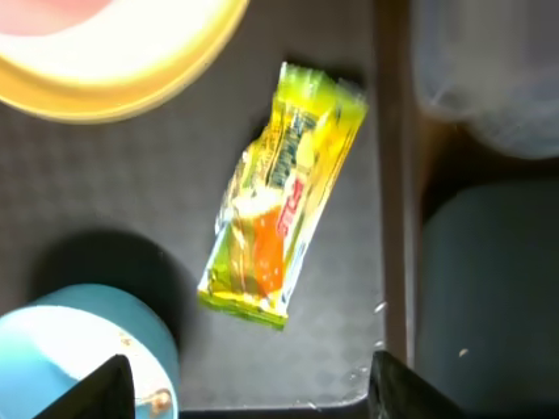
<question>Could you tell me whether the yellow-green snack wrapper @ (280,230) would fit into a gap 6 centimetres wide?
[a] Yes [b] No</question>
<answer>a</answer>
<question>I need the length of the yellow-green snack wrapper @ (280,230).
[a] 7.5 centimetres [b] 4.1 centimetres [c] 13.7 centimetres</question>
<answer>c</answer>
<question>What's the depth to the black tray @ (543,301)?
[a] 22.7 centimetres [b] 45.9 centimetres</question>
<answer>a</answer>
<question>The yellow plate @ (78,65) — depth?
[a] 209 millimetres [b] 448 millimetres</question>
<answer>a</answer>
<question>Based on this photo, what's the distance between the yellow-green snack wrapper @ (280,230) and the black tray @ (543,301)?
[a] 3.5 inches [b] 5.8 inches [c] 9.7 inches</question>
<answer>b</answer>
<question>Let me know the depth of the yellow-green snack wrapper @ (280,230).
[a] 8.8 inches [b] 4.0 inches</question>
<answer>a</answer>
